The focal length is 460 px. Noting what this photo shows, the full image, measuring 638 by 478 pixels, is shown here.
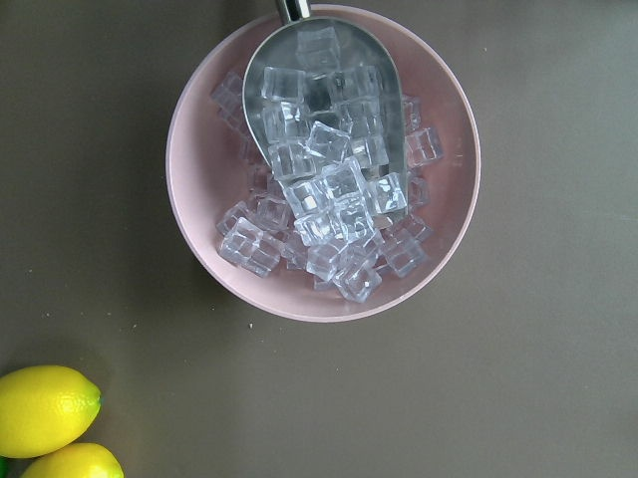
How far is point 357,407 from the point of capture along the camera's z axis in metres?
0.406

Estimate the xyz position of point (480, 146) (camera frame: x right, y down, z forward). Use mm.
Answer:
(136, -77, 391)

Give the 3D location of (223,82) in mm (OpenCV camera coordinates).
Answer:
(-66, -107, 316)

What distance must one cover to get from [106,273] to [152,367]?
0.296ft

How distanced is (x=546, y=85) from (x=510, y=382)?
10.23 inches

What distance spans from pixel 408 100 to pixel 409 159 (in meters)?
0.043

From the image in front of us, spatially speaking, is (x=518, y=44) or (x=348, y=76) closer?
(x=348, y=76)

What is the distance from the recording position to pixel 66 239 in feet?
1.272

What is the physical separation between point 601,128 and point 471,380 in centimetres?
24.5

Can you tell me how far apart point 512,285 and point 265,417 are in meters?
0.245

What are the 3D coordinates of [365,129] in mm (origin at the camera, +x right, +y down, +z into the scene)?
(29, -70, 299)

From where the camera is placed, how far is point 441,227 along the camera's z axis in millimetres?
324

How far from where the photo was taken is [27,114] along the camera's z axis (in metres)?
0.378

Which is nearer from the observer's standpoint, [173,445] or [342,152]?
[342,152]

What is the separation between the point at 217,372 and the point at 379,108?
26.0 centimetres

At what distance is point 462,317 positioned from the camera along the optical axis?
402 mm

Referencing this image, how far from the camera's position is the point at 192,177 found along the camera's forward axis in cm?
31.6

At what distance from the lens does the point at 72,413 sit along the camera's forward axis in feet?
1.158

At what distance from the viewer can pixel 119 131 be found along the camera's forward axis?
1.253 ft

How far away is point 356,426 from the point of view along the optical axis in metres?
0.407

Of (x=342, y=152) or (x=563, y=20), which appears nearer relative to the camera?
(x=342, y=152)
